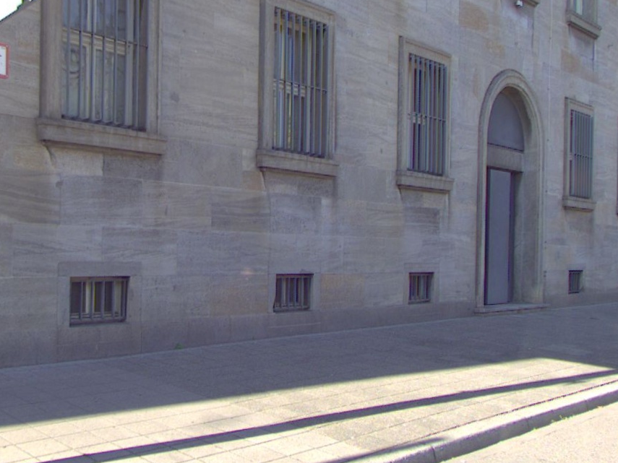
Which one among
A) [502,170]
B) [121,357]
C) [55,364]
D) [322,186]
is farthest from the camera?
[502,170]

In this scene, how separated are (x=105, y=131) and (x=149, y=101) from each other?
2.61ft

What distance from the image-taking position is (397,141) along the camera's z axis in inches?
489

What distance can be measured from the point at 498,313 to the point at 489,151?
3.16m

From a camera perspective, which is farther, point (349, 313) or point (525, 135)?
point (525, 135)

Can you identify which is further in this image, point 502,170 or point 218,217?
point 502,170

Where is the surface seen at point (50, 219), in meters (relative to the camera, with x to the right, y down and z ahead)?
(-2.77, -0.13, 7.36)

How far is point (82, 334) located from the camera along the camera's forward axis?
302 inches

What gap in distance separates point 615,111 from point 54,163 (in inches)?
638

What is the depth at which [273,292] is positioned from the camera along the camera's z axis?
10.0m

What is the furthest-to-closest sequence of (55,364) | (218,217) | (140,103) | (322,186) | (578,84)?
(578,84) → (322,186) → (218,217) → (140,103) → (55,364)

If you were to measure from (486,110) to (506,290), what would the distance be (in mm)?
3696

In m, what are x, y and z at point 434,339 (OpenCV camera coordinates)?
(1.71, 1.48, 10.59)

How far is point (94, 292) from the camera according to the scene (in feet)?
25.7

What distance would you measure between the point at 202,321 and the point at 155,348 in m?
0.82

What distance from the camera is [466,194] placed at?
14138mm

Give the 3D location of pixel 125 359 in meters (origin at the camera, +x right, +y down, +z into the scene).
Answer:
(-2.03, 1.37, 7.72)

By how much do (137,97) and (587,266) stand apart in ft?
44.2

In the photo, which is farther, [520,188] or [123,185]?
[520,188]

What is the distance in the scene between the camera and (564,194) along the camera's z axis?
17.4 metres

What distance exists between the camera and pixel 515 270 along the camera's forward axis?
1662 cm

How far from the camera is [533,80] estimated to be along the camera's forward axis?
15925 millimetres

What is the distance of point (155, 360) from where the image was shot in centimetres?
776
